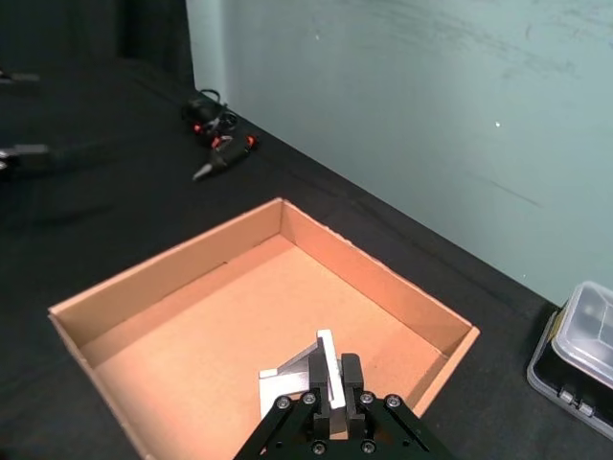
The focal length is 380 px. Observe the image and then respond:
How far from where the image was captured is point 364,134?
2.550 ft

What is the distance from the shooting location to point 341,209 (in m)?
0.422

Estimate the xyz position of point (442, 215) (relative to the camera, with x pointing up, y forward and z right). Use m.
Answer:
(0.030, 0.714, 0.260)

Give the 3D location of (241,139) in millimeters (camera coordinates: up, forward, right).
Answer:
(115, 476, -80)

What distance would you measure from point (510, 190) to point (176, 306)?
0.545 meters

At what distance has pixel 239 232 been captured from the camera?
0.329m

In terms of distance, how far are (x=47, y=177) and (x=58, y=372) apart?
0.247m

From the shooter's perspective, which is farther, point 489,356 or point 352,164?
point 352,164

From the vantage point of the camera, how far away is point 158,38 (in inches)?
32.84

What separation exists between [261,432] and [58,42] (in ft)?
2.720

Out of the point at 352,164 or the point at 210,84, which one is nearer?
the point at 352,164

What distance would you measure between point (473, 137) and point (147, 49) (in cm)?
70.6

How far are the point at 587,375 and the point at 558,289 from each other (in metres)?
0.432

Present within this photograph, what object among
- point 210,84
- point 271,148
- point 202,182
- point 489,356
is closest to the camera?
point 489,356

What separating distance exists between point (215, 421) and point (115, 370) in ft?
0.251

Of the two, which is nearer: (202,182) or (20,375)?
(20,375)

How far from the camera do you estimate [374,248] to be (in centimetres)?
37.7

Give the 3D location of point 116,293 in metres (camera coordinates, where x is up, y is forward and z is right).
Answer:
(-0.043, 0.259, -0.130)

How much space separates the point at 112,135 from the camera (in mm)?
489

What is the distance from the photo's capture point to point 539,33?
0.498m

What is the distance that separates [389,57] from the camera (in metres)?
0.670

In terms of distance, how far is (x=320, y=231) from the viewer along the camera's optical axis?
33.3 cm

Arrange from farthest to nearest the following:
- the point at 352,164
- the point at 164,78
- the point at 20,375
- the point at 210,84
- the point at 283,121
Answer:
the point at 210,84
the point at 283,121
the point at 352,164
the point at 164,78
the point at 20,375
